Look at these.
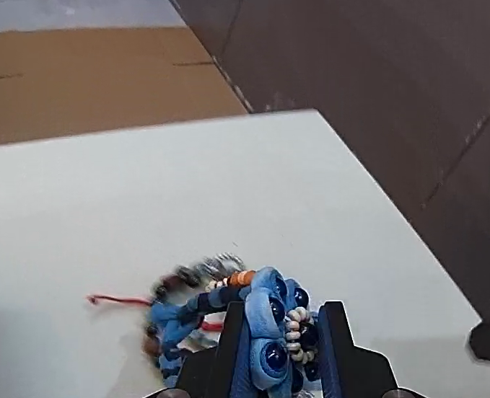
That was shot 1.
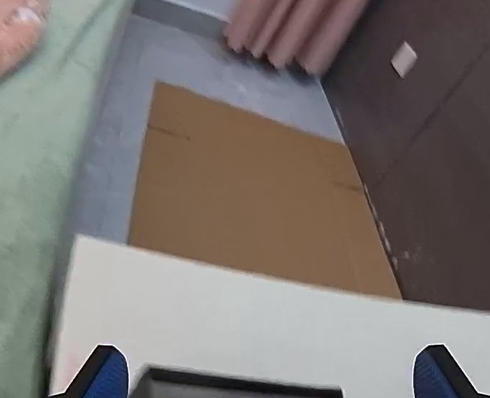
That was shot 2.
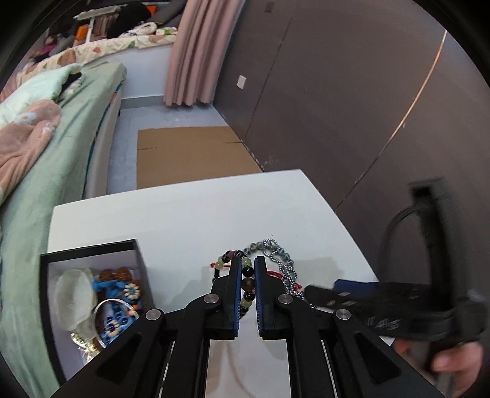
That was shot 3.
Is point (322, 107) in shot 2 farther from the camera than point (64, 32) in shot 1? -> yes
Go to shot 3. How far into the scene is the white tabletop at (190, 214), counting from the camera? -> approximately 0.228 meters
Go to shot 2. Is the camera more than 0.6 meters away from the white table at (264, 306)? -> no
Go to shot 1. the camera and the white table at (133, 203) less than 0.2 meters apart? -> no
